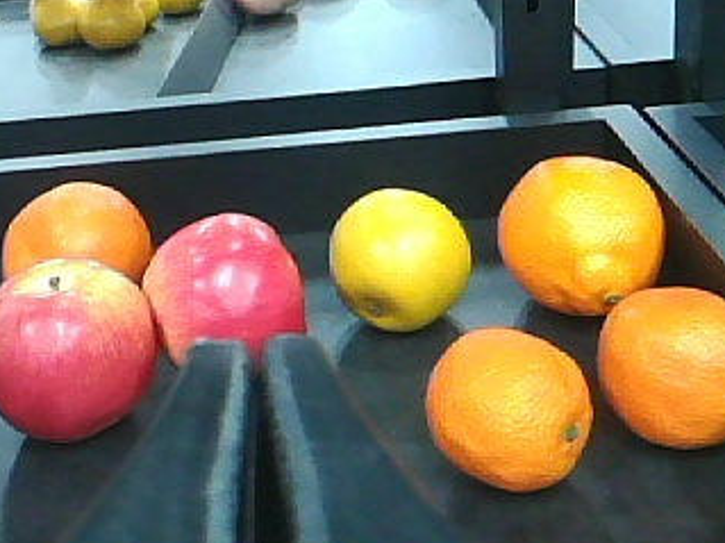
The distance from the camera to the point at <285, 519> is 93mm.
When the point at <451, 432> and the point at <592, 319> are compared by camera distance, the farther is the point at <592, 319>.
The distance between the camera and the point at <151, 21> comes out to 1293mm.
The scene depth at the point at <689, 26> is 820mm.
